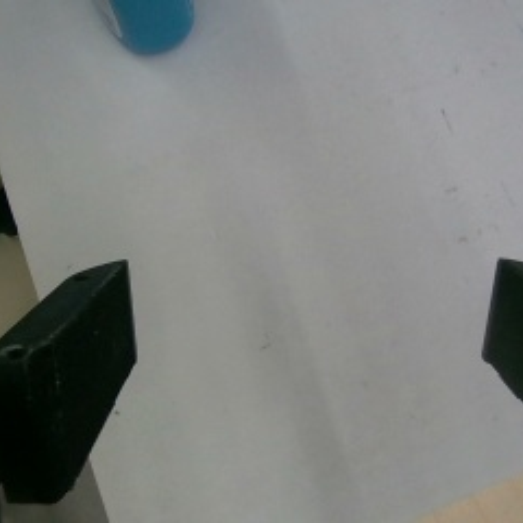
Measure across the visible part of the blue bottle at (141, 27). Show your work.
Actual span: about 4.2 cm
Endpoints: (110, 27), (190, 27)
Apparent span = 190 - 110 = 80 px
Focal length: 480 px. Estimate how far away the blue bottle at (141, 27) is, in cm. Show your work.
Distance = focal length * actual span / apparent span = 480 * 4.2 / 80 = 25.2 cm
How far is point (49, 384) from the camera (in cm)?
6.8
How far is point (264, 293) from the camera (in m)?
0.243
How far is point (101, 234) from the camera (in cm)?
24.7
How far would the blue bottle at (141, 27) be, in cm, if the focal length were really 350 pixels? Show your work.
Distance = focal length * actual span / apparent span = 350 * 4.2 / 80 = 18.4 cm
